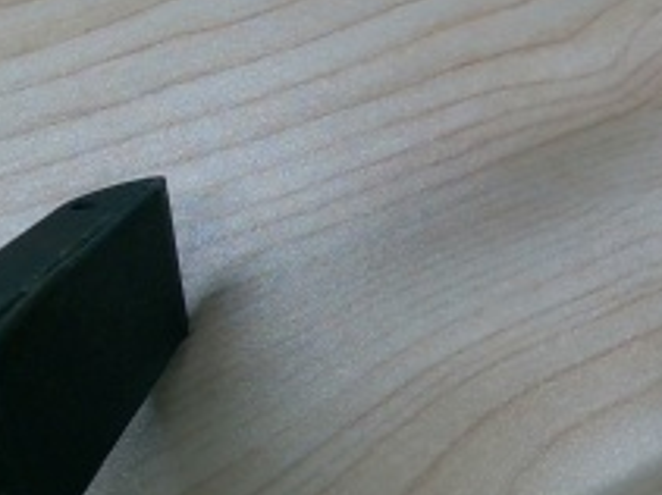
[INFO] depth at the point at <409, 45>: 4.5 in.
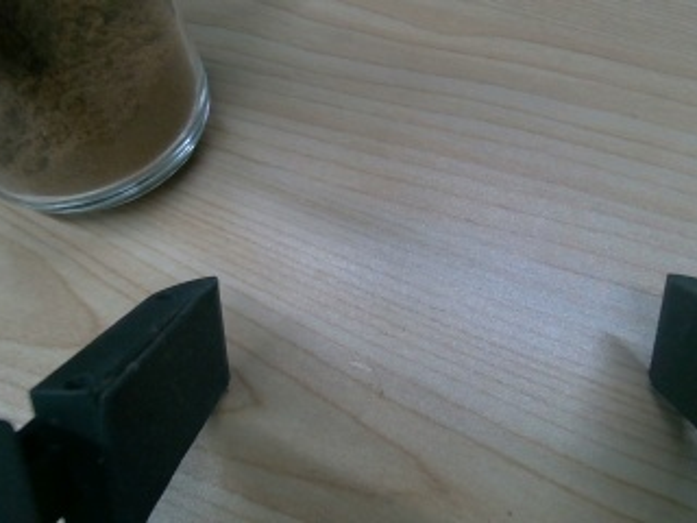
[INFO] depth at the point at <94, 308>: 4.4 in.
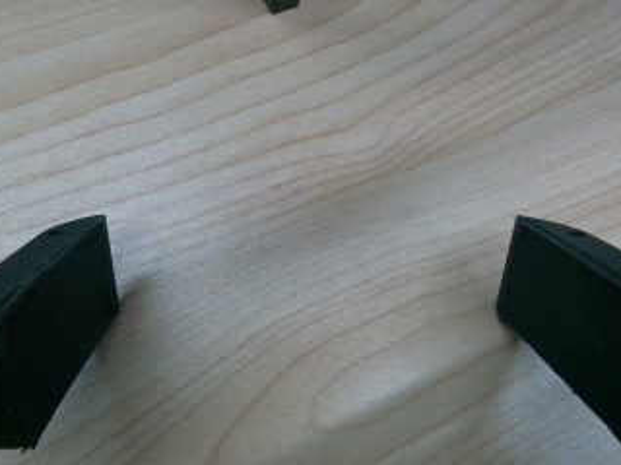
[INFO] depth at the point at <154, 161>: 4.3 in.
